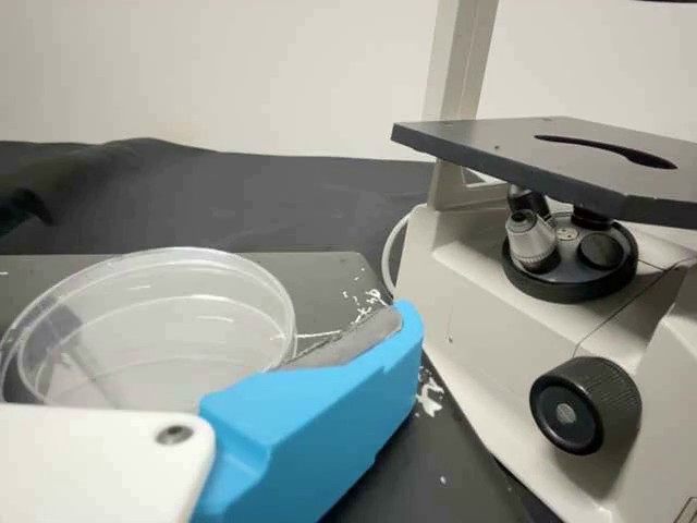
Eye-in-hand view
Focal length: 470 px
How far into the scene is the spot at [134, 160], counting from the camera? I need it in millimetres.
676 millimetres
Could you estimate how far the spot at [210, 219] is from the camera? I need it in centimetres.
53.2 centimetres
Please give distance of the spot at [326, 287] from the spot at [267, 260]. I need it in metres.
0.033 metres
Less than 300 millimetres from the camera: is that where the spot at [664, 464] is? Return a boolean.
true
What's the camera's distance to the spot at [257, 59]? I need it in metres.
0.877 metres
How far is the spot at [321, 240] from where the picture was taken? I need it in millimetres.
503 millimetres
